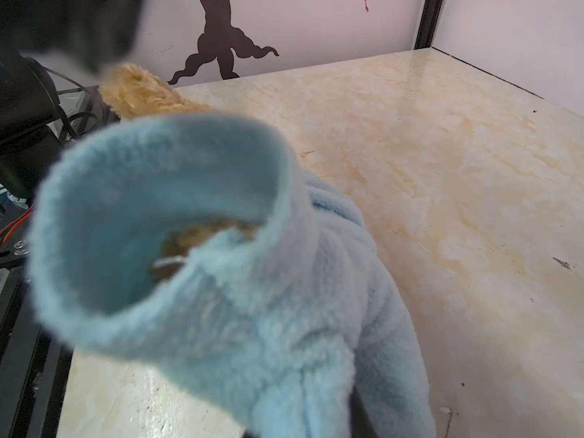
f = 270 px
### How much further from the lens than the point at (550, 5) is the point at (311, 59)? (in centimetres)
About 20.1 centimetres.

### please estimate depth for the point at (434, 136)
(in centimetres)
Maybe 37.9 centimetres.

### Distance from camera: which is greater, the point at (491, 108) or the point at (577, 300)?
The point at (491, 108), by depth.

